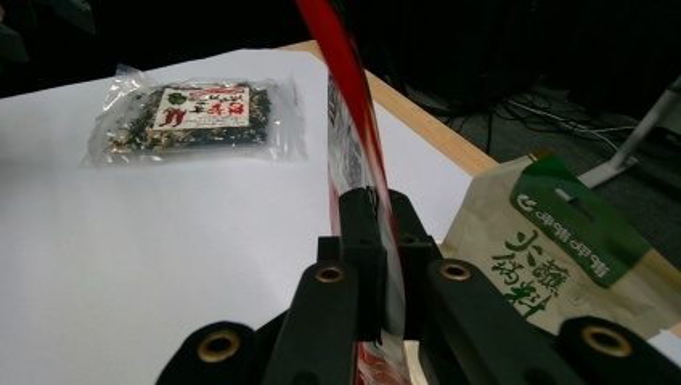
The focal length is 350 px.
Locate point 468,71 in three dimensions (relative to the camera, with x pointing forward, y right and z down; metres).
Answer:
(1.542, 0.568, -0.538)

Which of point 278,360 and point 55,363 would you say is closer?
point 278,360

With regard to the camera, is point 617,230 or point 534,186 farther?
point 534,186

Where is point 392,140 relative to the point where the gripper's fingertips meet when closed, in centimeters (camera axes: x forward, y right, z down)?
(37.1, 6.4, -7.9)

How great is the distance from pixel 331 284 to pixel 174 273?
30.7cm

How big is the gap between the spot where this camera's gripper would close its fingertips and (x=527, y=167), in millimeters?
145

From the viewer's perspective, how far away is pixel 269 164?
44.0 centimetres

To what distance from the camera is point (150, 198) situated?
1.285ft

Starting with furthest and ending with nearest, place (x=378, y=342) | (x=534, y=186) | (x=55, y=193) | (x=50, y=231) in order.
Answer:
(x=55, y=193) > (x=50, y=231) > (x=534, y=186) > (x=378, y=342)

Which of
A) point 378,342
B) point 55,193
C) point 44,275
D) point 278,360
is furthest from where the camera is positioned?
point 55,193

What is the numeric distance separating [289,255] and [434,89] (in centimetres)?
157.5

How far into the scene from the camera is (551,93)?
6.274 feet

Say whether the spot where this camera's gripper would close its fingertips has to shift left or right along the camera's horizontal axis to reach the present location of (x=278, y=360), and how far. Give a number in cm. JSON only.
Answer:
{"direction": "left", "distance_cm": 1.8}

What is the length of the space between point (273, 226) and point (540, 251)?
0.247 m

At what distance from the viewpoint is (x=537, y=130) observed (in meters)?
1.675

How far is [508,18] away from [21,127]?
1.534 meters

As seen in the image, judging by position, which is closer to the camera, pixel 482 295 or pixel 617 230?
pixel 482 295

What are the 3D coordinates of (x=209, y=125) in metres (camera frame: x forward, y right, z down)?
(0.456, -0.171, -0.087)

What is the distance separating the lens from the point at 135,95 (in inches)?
19.95

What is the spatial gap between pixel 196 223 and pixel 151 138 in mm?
151

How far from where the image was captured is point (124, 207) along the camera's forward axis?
1.247 ft

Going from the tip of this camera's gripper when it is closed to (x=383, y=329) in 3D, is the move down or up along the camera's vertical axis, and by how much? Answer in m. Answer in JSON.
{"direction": "down", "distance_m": 0.026}

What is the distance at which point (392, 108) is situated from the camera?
0.562 m

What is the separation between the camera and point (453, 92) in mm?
1644

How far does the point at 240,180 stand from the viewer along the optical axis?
0.416 meters

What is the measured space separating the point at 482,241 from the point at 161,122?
0.412 metres

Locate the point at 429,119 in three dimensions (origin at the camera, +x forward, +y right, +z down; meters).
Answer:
(0.547, 0.140, -0.115)
